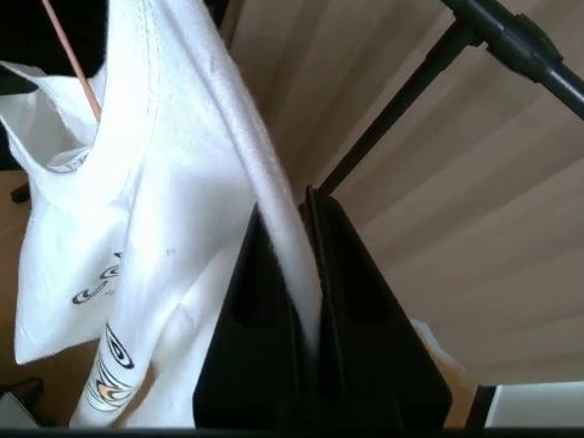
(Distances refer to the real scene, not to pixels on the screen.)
The estimated distance from the spot at pixel (33,394) to the spot at pixel (259,65) is 1.05 m.
Of the spot at pixel (33,394) and the spot at pixel (310,142), the one sitting further away is the spot at pixel (310,142).
From the camera's viewpoint, the closer of the spot at pixel (510,324) and the spot at pixel (259,65) is the spot at pixel (259,65).
